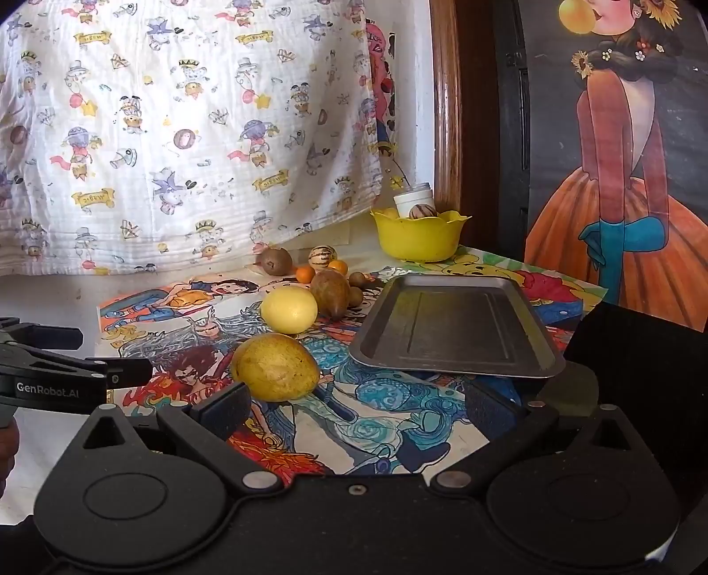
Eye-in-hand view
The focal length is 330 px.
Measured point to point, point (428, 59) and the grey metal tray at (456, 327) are 74 centimetres apart.
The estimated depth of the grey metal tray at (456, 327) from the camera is 37 centimetres.
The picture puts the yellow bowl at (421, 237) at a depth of 62 centimetres.
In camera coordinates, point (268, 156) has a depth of 51 centimetres.
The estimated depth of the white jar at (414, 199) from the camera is 63 centimetres.
